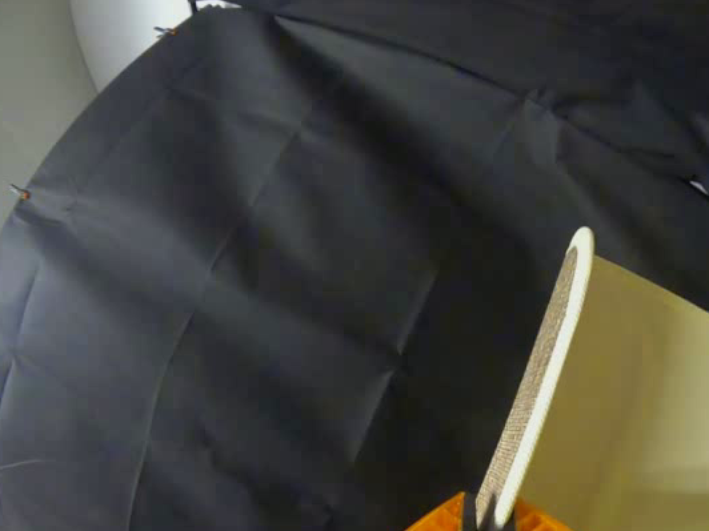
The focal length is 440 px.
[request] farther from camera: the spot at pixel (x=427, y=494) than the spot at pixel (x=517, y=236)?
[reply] no
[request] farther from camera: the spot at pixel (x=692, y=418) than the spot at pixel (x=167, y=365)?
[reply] no
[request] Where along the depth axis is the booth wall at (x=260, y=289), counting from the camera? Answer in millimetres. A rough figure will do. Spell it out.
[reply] eight hundred three millimetres
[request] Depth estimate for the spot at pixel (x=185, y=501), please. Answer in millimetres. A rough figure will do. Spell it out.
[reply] seven hundred eight millimetres
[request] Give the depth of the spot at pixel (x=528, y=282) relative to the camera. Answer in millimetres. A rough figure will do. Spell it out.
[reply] seven hundred sixty-four millimetres
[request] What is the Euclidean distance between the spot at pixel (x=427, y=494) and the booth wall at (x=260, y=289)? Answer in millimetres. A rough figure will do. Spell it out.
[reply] five hundred twenty-three millimetres
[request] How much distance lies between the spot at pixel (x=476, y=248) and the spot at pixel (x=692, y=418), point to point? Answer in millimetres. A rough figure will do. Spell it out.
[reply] six hundred fifty-nine millimetres
